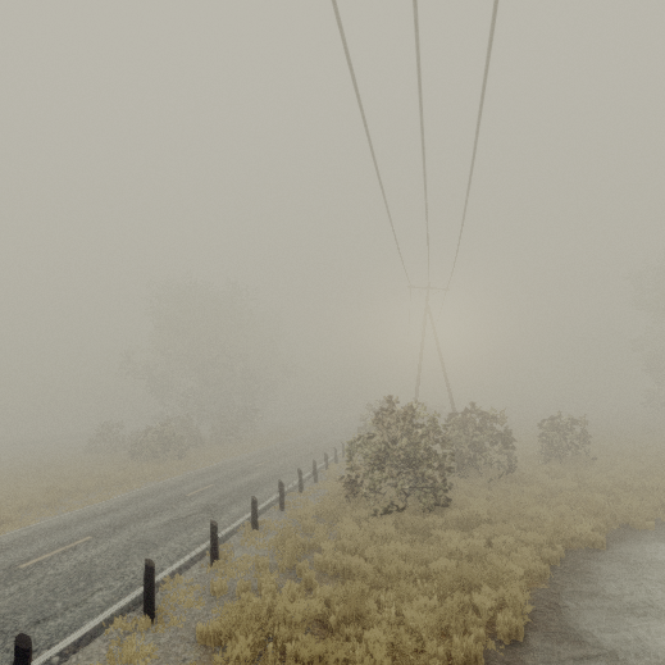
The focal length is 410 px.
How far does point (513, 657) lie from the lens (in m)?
6.57

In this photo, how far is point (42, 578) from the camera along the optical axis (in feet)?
28.4

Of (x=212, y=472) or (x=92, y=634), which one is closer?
(x=92, y=634)

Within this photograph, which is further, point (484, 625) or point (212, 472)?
point (212, 472)

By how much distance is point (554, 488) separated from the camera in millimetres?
15661

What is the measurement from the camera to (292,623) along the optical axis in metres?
6.64

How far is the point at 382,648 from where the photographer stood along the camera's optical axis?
5573mm

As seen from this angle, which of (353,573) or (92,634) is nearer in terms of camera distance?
(92,634)

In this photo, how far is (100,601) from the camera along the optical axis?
305 inches

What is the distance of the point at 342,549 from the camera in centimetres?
1069

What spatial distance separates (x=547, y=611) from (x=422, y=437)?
20.5 ft

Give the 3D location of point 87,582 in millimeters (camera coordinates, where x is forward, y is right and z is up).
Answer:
(8517, -5319, -5419)

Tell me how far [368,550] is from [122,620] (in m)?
5.64

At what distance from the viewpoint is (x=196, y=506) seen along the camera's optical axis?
48.0 feet

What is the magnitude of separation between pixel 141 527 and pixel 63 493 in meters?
8.88

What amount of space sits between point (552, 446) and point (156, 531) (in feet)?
61.3

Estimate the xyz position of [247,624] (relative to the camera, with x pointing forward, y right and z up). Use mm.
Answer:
(6310, -1341, -4542)

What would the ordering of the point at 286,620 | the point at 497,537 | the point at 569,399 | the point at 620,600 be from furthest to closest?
the point at 569,399
the point at 497,537
the point at 620,600
the point at 286,620

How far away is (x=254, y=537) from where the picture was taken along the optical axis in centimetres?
1170

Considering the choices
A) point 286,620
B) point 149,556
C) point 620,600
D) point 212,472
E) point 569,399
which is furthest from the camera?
point 569,399

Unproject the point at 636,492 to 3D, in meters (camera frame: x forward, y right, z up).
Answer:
(14.67, 10.10, -5.41)

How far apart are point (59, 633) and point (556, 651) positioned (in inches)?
319

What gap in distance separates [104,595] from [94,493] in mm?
13308
